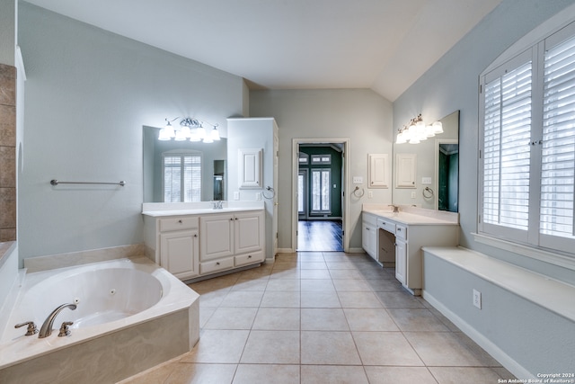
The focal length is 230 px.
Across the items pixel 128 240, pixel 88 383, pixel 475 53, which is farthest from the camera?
pixel 128 240

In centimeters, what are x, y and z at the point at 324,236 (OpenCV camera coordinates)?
(89, 108, 552)

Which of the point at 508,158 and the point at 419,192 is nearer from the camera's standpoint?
the point at 508,158

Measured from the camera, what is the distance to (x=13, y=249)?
1.62 m

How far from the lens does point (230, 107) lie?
139 inches

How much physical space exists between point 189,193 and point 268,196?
3.66 ft

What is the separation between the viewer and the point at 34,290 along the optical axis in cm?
176

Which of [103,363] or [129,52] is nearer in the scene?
[103,363]

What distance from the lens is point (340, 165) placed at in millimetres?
8664

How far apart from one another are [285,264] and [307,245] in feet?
3.94

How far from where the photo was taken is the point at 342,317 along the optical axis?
2053 mm

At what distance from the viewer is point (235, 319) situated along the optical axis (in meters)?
2.00

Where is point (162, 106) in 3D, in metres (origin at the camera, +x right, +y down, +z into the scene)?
(-1.59, -1.08, 2.93)

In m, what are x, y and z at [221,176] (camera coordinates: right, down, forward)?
(-0.97, -0.23, 3.40)

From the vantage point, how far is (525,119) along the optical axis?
1659mm

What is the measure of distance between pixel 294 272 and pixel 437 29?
10.6 ft

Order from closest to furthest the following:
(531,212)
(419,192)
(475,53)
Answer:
(531,212) < (475,53) < (419,192)

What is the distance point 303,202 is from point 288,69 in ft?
18.4

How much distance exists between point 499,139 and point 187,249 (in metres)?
3.18

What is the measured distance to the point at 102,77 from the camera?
2479 millimetres

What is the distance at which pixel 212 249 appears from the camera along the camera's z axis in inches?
113

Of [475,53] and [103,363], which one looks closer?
[103,363]

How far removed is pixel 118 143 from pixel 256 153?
5.52 ft
